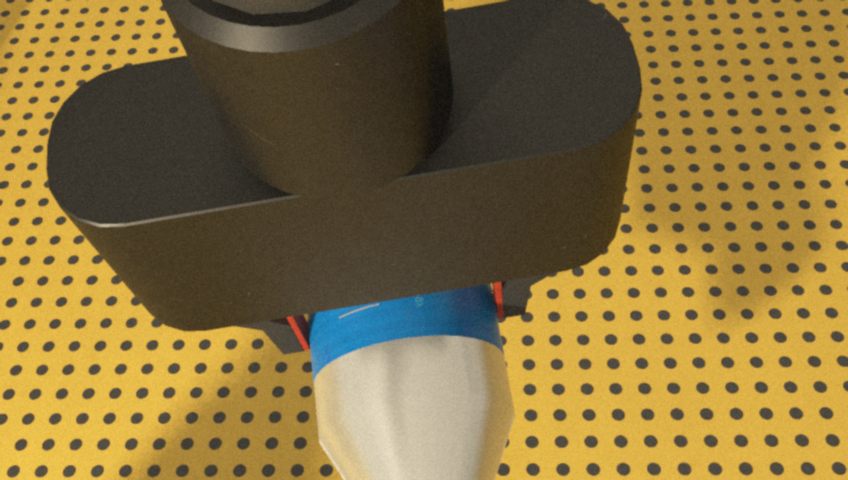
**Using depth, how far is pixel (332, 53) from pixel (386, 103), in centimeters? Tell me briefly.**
About 2.2 cm.

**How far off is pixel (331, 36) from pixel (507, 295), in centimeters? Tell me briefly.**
Around 17.0 cm.

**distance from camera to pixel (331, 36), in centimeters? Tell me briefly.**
I'd say 17.3 cm.

